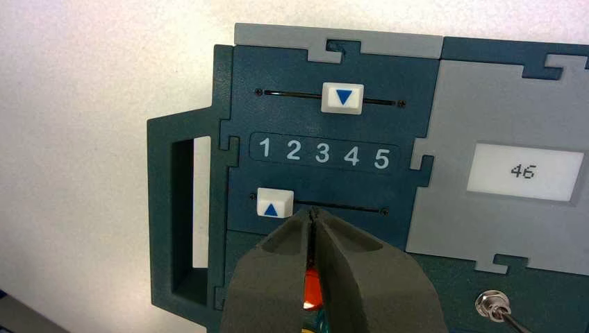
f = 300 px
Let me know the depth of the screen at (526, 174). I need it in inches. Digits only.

5.7

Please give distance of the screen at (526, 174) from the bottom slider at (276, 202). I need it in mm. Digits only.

124

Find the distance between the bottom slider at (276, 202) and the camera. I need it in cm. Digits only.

14.9

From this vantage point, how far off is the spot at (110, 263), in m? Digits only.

0.286

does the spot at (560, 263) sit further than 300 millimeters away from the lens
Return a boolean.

false

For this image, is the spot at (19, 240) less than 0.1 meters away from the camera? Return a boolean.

false

